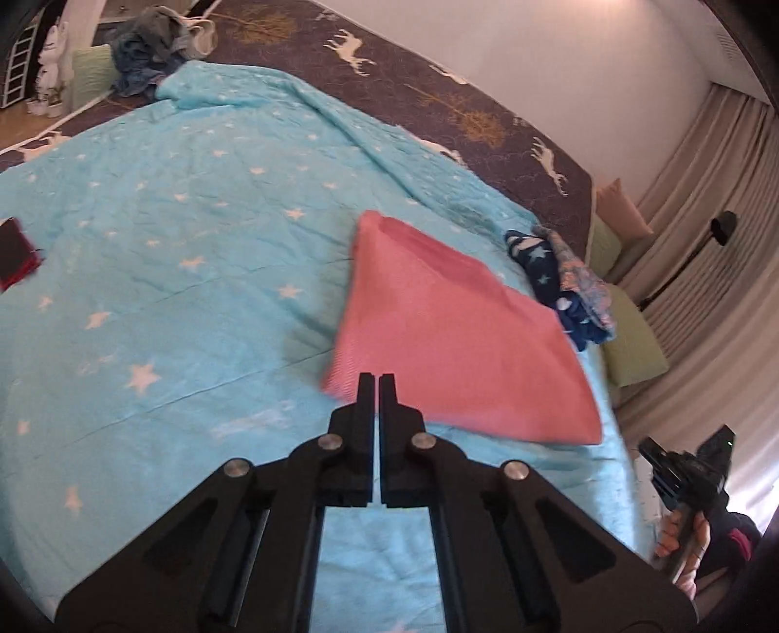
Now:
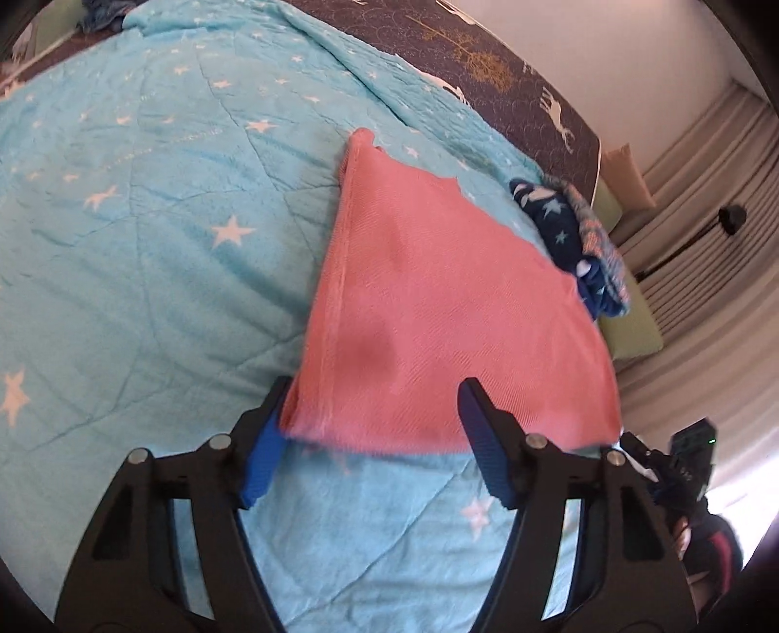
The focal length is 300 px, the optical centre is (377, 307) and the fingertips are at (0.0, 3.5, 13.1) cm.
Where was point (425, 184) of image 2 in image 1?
[421, 251]
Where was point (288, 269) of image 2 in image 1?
[325, 314]
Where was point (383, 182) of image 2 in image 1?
[383, 257]
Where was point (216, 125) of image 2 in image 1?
[261, 213]
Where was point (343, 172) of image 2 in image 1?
[355, 248]
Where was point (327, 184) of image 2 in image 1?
[345, 258]
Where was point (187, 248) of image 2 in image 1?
[263, 300]
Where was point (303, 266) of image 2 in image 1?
[333, 312]
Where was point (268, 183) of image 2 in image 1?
[306, 260]
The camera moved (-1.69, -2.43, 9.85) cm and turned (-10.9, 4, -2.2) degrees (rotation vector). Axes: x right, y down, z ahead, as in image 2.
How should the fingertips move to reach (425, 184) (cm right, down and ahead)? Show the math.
In image 1: (421, 251)
Lens distortion: too large to triangulate
Estimated depth ~ 24.1 cm
Right of the camera ~ 4.2 cm
Down from the camera ~ -10.6 cm
From the fingertips = (right, down, depth) - fingertips = (4.2, -10.6, 24.1) - (0.0, 3.5, 13.1) = (4.2, -14.1, 11.0) cm
Between the fingers? no
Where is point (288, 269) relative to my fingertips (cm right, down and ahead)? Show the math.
In image 1: (325, 314)
Lens distortion: small
Without the rotation = (325, 314) rotated by (10.9, -4, 2.2) degrees = (303, 254)
Shift in x = 303 - 288 = 15 px
Pixels from centre = 303 - 377 = -74 px
Depth = (focal length * move right - pixels from centre * move ahead) / shift = (300 * (-1.69) - (-74) * 9.85) / 15 = (-507 - (-728.9)) / 15 = 221.9 / 15 = 14.8 cm
Right of the camera = (x - centre x) * depth / focal length = (288 - 377) * 14.8 / 300 = -4.4 cm
Down from the camera = (y - centre y) * depth / focal length = (269 - 307) * 14.8 / 300 = -1.9 cm
From the fingertips = (right, down, depth) - fingertips = (-4.4, -1.9, 14.8) - (0.0, 3.5, 13.1) = (-4.4, -5.4, 1.7) cm
Between the fingers? no
